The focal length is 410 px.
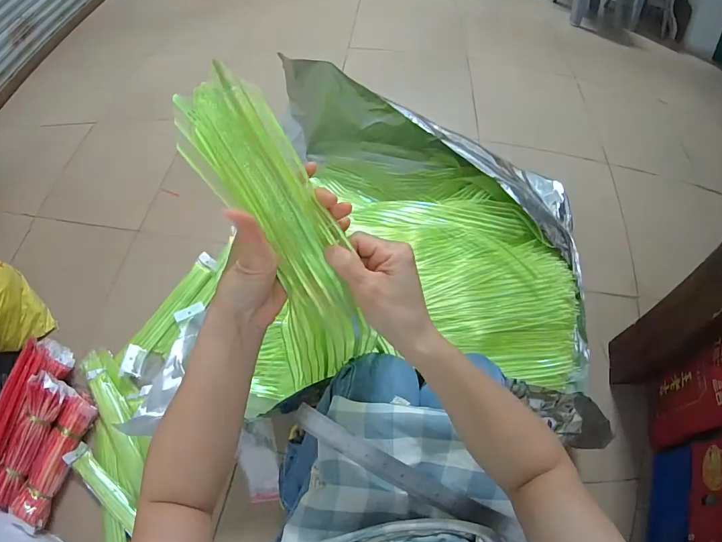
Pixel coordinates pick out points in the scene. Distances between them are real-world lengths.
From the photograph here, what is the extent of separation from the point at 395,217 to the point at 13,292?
1058mm

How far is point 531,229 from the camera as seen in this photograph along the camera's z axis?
0.908m

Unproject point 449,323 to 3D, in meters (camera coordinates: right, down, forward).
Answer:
(0.187, 0.110, 0.850)

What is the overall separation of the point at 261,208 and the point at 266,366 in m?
0.639

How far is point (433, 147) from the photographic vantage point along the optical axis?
1110 millimetres

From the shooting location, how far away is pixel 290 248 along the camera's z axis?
0.316m

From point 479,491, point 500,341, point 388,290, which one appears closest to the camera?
point 388,290

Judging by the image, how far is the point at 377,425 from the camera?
0.462 meters

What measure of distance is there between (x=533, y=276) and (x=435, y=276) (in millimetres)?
232

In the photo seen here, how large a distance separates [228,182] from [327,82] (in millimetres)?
849

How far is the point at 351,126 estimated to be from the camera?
1.096m

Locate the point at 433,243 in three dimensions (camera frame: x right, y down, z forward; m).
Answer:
(0.162, -0.060, 0.912)

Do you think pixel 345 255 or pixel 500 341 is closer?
pixel 345 255

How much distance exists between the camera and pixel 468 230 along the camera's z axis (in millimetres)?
942

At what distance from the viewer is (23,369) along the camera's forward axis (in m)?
0.767

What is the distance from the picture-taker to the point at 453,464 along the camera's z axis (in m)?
0.442

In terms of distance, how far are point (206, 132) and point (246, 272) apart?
0.108 m

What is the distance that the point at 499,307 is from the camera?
859 millimetres

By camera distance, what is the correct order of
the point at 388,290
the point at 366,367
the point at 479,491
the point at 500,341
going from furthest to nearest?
the point at 500,341 > the point at 366,367 > the point at 479,491 > the point at 388,290

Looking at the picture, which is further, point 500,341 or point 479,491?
point 500,341

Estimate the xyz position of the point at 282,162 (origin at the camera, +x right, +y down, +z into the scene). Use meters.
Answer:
(-0.060, -0.084, 0.308)

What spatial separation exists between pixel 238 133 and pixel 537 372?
0.784m

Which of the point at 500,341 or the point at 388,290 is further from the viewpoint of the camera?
the point at 500,341
